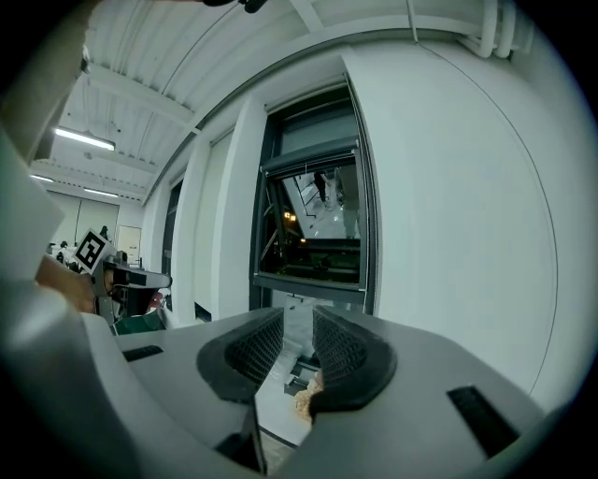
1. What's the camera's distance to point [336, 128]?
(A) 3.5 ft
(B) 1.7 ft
A
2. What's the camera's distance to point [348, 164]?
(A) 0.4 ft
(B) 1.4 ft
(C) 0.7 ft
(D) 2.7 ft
D
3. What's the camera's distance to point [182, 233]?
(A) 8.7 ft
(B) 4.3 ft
B
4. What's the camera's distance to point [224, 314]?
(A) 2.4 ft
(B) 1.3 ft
A
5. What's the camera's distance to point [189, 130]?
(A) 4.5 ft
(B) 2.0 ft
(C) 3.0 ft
A
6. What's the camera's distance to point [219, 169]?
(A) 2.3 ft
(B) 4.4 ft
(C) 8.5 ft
B
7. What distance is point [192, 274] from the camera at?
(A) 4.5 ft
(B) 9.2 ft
A
